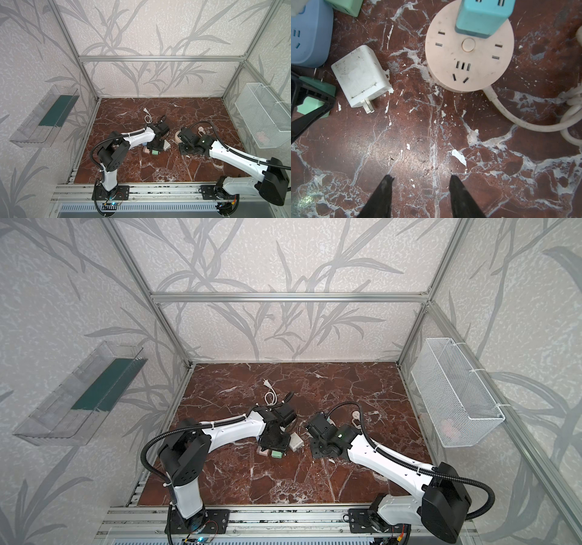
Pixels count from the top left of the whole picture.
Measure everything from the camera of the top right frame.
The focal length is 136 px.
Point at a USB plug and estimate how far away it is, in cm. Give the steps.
Location: (485, 10)
Edge pixels: (461, 2), (511, 13)
Apparent span = √((511 − 461)² + (13 − 2)²) = 51 px
Real span ≈ 4.1 cm
Depth = focal length × real span ÷ apparent span = 136 × 4.1 ÷ 51 = 10.9 cm
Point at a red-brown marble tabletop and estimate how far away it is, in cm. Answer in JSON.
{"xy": [419, 149], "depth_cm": 19.8}
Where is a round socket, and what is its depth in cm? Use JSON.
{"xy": [448, 51], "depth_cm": 15.9}
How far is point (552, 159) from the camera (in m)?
0.182
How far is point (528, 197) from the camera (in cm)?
18.7
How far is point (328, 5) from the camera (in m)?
0.184
